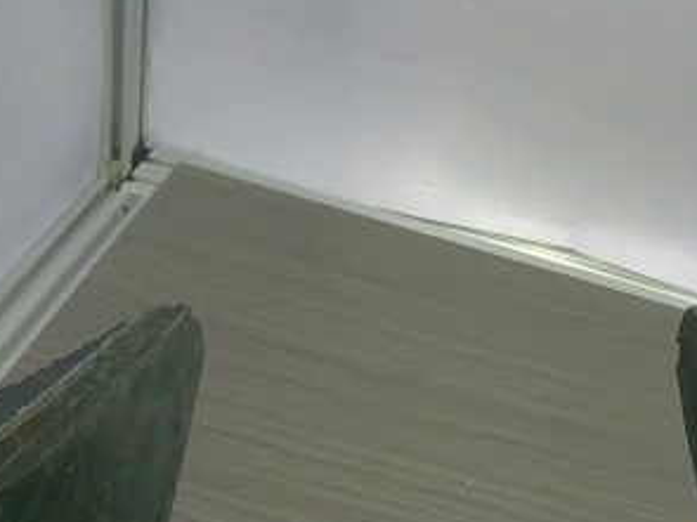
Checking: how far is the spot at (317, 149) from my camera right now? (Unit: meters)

0.773

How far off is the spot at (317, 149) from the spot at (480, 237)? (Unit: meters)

0.153

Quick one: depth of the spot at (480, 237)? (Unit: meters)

0.751

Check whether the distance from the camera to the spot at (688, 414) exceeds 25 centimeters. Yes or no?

no

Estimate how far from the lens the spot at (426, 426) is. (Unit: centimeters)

58.6

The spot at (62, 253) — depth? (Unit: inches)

27.7

